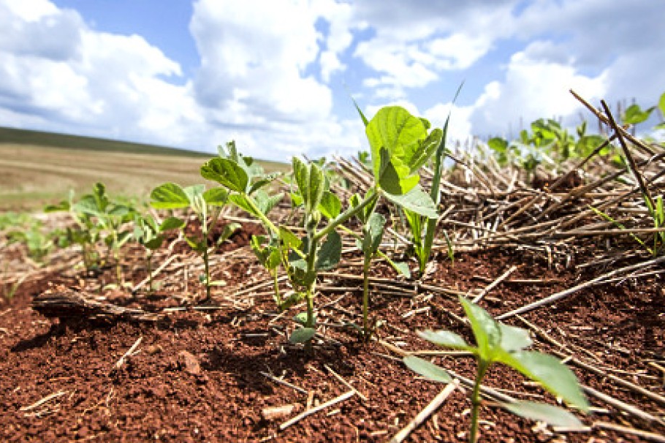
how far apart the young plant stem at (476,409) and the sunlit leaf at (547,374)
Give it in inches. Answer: around 1.6 in
